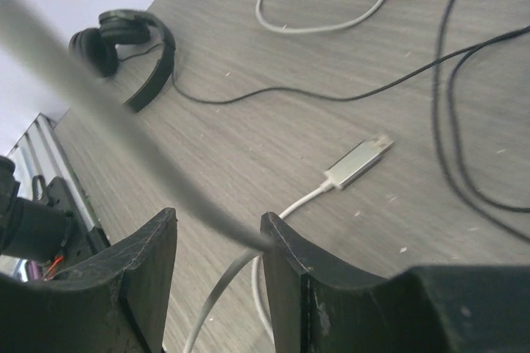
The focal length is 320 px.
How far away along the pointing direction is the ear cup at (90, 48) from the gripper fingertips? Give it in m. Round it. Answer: Roughly 0.34 metres ahead of the tips.
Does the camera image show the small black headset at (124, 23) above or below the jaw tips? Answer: In the camera image, the small black headset at (124, 23) is above the jaw tips.
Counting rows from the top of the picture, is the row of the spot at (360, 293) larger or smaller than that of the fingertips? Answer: The row number is larger for the spot at (360, 293).
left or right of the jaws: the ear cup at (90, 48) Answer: My answer: left.
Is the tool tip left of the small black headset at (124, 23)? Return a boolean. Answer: False
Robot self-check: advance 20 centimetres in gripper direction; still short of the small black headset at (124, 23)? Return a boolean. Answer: True
